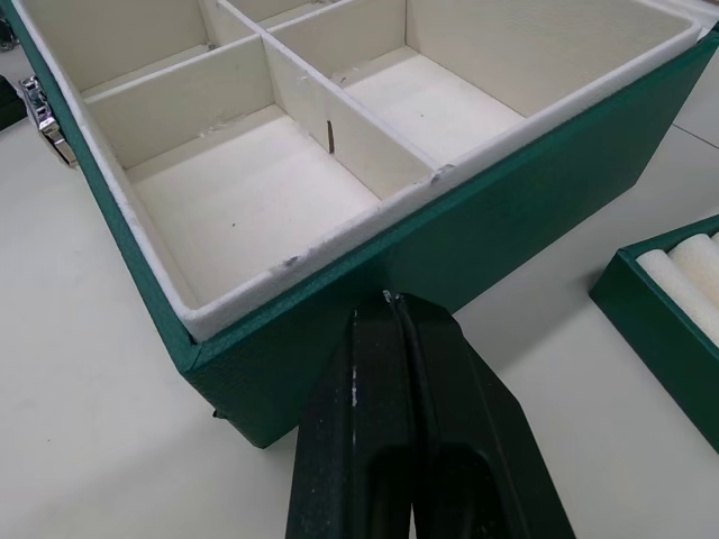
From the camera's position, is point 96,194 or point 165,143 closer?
point 96,194

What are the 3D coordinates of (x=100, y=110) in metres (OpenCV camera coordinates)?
(-0.099, -0.061, 0.166)

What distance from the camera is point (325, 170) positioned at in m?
0.180

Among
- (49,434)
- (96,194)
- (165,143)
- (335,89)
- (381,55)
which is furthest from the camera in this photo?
(381,55)

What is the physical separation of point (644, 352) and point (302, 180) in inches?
5.24

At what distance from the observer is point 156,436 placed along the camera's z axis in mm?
127

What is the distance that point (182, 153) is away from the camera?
7.56 inches

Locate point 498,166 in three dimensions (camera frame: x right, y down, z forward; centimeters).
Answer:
(3.2, -2.4, 10.2)

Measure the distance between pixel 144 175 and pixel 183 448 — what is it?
11.7 cm

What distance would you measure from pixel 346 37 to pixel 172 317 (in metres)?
0.175

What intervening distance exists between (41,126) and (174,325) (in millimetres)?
88

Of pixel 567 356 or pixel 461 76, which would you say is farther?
pixel 461 76

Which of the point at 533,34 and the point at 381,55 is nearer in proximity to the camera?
the point at 533,34

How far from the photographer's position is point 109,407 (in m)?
0.133

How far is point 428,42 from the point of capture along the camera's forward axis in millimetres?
216

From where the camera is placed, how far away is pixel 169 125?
0.607 feet

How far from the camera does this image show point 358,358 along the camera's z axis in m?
0.072

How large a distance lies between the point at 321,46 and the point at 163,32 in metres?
0.091

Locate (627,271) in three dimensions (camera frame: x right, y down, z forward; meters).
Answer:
(0.077, 0.000, 0.125)

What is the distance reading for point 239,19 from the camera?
0.627 ft

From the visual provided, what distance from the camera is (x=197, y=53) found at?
234 mm

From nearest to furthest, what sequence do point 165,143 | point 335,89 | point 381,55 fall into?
point 335,89 < point 165,143 < point 381,55

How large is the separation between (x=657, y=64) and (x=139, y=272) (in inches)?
5.71
